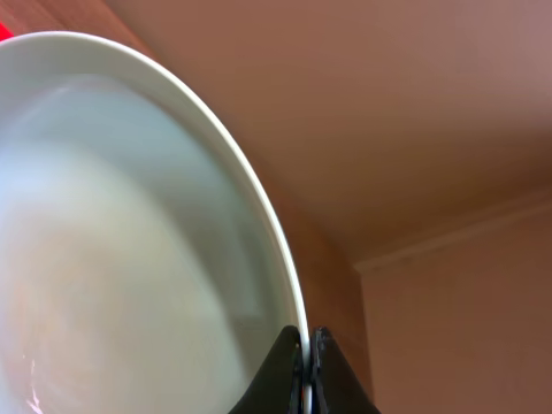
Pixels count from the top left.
Query: how about the spot at (416, 320), is it farther than 40 centimetres from the camera
[A] Yes
[B] No
Result: [A] Yes
Query: How much is the distance from the spot at (545, 209) to the spot at (102, 332)?
[A] 182.0 centimetres
[B] 85.7 centimetres
Result: [B] 85.7 centimetres
Query: I need to know if the spot at (334, 23) is closer than 79 centimetres to the camera.
[A] No
[B] Yes
Result: [B] Yes
Query: Distance, the spot at (516, 91) to the spot at (66, 251)?
[A] 180.2 centimetres
[B] 109.0 centimetres
[C] 65.9 centimetres
[D] 39.9 centimetres
Result: [C] 65.9 centimetres
